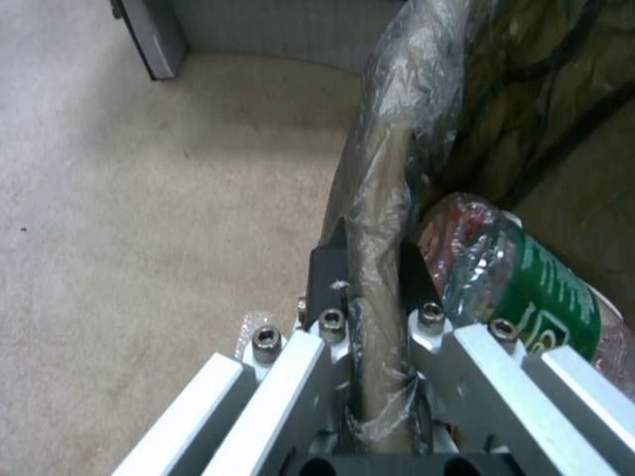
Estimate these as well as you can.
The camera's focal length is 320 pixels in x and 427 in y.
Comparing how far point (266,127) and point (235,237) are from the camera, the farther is point (266,127).
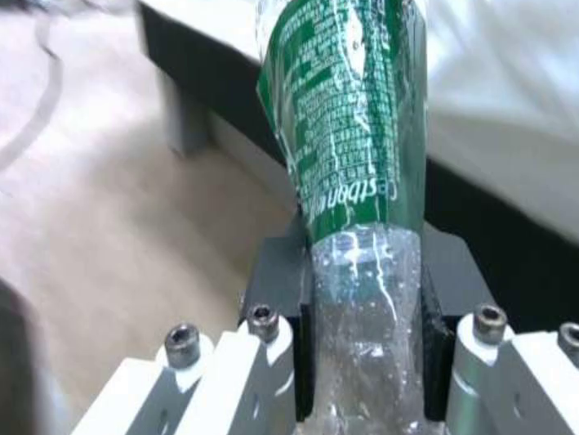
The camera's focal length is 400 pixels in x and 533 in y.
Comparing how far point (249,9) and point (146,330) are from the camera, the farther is point (146,330).
